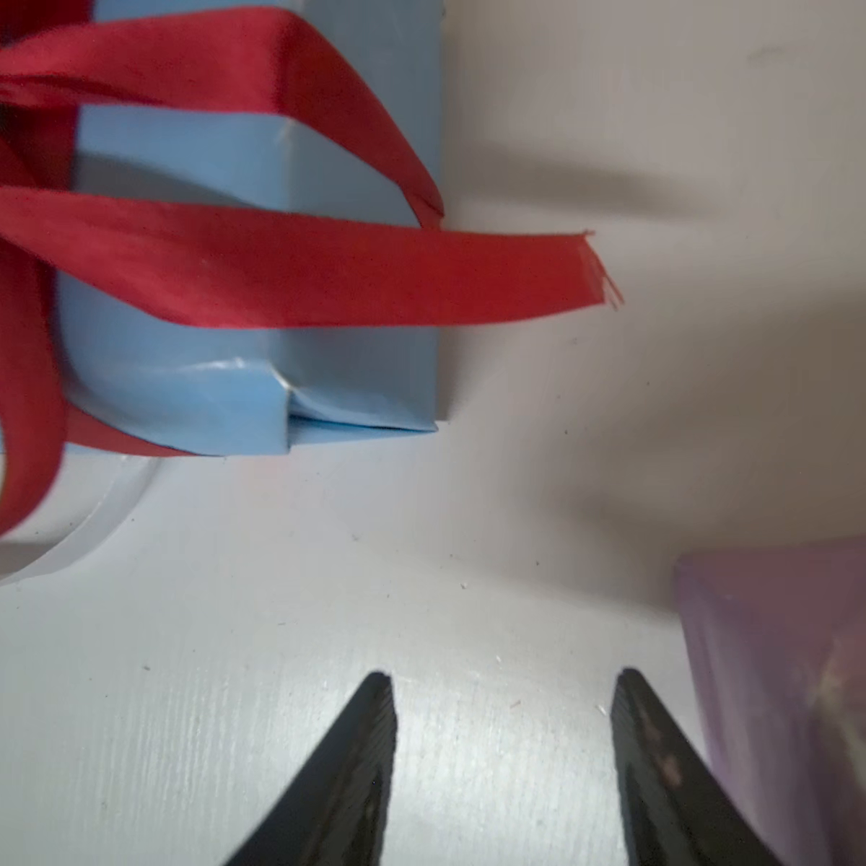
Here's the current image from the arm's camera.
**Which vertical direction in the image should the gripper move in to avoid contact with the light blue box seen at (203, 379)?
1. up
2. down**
2

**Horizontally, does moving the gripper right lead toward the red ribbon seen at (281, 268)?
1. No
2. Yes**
1

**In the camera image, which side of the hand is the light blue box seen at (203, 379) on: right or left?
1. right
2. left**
2

